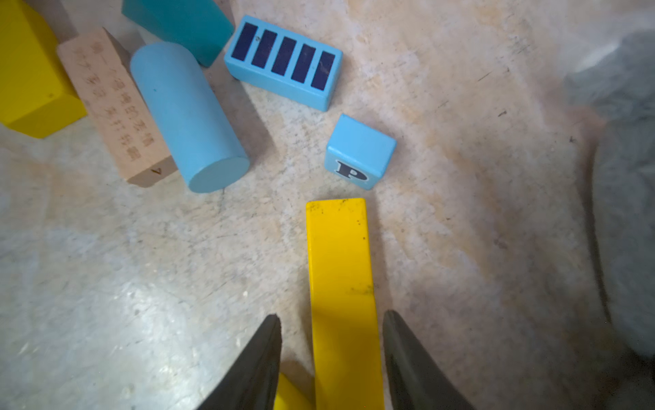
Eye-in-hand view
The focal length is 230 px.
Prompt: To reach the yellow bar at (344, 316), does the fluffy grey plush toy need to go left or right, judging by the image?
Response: left

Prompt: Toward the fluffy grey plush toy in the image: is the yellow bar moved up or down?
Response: up

